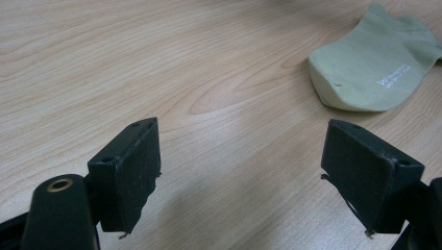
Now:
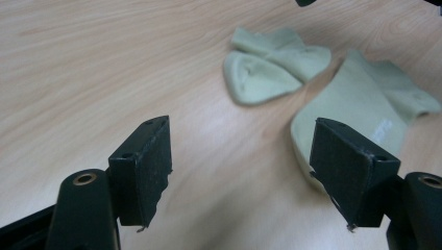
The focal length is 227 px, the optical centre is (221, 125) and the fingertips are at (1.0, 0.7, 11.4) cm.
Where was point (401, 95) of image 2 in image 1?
[422, 44]
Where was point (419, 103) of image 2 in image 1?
[440, 51]
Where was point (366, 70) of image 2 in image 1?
[387, 21]
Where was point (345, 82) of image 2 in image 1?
[364, 32]
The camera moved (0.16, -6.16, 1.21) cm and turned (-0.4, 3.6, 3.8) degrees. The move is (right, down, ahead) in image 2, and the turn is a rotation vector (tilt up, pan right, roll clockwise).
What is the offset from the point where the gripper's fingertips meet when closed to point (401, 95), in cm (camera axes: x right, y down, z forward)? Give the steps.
Same point in image 1: (422, 44)
Lens distortion: small
With the camera's turn undone = (422, 44) rotated by (0.4, -3.6, -3.8) degrees = (393, 34)
Parallax in y = 34 - 95 = -61 px
Pixels from centre = 34 - 125 = -91 px
Depth = (focal length * move down - pixels from centre * move ahead) / parallax = (227 * (-6.16) - (-91) * 1.21) / (-61) = (-1398.32 - (-110.11)) / (-61) = -1288.21 / (-61) = 21.1 cm
Right of the camera: about 17.0 cm
Down from the camera: about -2.8 cm
From the fingertips = (right, down, depth) - fingertips = (17.0, -2.8, 21.1) - (1.0, 0.7, 11.4) = (16.0, -3.5, 9.7) cm
Between the fingers? no
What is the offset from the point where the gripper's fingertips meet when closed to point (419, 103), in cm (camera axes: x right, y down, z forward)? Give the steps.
Same point in image 1: (440, 51)
Lens distortion: small
With the camera's turn undone = (440, 51) rotated by (0.4, -3.6, -3.8) degrees = (409, 40)
Parallax in y = 40 - 103 = -63 px
Pixels from centre = 40 - 125 = -85 px
Depth = (focal length * move down - pixels from centre * move ahead) / parallax = (227 * (-6.16) - (-85) * 1.21) / (-63) = (-1398.32 - (-102.85)) / (-63) = -1295.47 / (-63) = 20.6 cm
Right of the camera: about 18.2 cm
Down from the camera: about -2.0 cm
From the fingertips = (right, down, depth) - fingertips = (18.2, -2.0, 20.6) - (1.0, 0.7, 11.4) = (17.2, -2.7, 9.2) cm
Between the fingers? no
